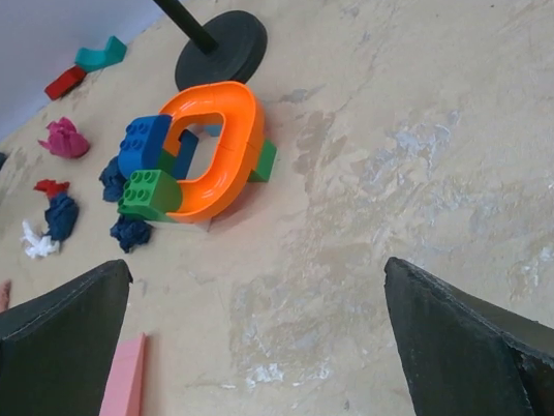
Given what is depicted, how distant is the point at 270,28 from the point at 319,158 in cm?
17.8

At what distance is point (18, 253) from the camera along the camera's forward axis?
1.733ft

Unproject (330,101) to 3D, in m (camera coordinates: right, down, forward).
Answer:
(0.043, -0.087, 0.373)

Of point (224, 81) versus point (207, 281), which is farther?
point (224, 81)

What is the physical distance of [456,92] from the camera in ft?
1.043

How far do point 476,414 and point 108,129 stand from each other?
0.530 m

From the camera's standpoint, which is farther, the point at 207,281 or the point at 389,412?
the point at 207,281

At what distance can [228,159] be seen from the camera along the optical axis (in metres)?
0.357

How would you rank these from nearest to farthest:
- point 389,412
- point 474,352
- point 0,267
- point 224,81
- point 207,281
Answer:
point 474,352 → point 389,412 → point 207,281 → point 224,81 → point 0,267

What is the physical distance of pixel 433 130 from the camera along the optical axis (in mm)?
315

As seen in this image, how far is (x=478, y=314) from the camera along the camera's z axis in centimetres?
10.0

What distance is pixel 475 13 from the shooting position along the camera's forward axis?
33.7 centimetres

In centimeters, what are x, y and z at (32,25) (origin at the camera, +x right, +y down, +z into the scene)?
(-32.6, -24.3, 58.2)

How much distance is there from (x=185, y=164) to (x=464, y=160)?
0.805ft

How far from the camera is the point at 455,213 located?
28.4 cm

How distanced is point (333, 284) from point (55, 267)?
32.9cm

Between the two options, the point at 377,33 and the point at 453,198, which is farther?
the point at 377,33

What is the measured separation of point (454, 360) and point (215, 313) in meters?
0.268

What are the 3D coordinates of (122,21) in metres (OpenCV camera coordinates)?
(-0.210, -0.253, 0.600)

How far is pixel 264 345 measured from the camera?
1.026ft

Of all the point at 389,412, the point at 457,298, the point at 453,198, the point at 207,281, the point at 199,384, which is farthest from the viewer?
the point at 207,281

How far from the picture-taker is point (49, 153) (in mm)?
588

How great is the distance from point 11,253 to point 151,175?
0.302m
